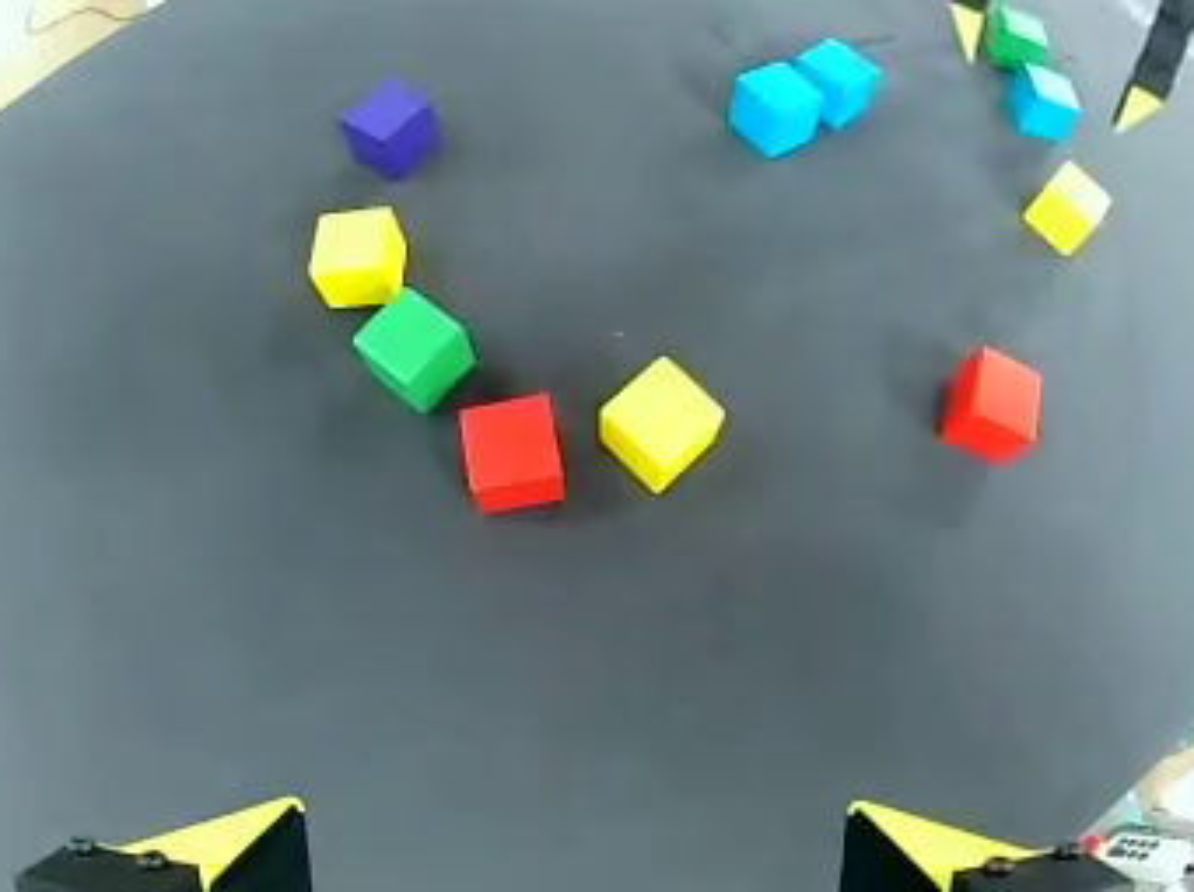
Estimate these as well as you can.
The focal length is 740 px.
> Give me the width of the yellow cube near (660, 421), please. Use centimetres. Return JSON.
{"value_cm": 3.6}
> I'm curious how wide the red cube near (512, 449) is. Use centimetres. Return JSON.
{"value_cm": 3.0}
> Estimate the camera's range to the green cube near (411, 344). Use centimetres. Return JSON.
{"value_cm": 25.0}
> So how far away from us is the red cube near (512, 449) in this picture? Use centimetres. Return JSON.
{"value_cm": 24.0}
